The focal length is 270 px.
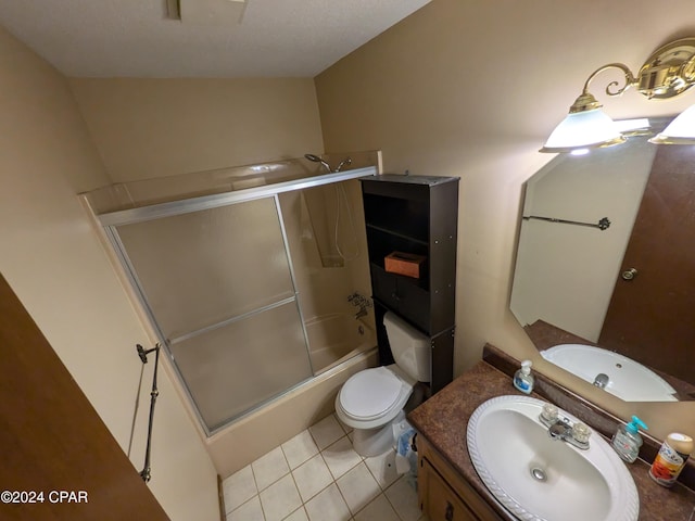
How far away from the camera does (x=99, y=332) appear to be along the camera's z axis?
91 centimetres

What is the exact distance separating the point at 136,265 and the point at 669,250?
7.29ft

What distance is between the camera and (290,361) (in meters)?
2.13

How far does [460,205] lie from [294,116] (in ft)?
4.79

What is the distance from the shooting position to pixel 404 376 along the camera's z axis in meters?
1.77

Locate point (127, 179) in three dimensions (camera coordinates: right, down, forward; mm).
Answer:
(-1345, -495, 1665)

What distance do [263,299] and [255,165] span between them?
990 mm

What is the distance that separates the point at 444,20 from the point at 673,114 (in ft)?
2.72

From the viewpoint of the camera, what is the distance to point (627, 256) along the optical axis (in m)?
0.85

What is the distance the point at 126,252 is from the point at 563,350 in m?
1.96

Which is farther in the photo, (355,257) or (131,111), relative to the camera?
(355,257)

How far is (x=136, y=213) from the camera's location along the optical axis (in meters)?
1.19

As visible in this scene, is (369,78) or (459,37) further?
(369,78)

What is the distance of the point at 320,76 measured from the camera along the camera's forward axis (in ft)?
6.34

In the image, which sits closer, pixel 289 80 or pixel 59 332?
pixel 59 332

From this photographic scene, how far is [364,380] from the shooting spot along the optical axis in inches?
69.9

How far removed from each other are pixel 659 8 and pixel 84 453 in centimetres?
159

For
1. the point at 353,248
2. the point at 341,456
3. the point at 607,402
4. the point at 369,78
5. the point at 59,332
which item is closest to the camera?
the point at 59,332

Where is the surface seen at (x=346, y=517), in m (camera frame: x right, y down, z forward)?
(0.00, 1.40, 1.49)

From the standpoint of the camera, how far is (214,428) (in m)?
1.71

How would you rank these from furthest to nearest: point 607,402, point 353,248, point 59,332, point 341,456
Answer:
point 353,248, point 341,456, point 607,402, point 59,332

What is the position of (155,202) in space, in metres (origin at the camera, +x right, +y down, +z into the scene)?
(-1.21, -0.37, 1.72)

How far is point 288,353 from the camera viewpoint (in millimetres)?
2158
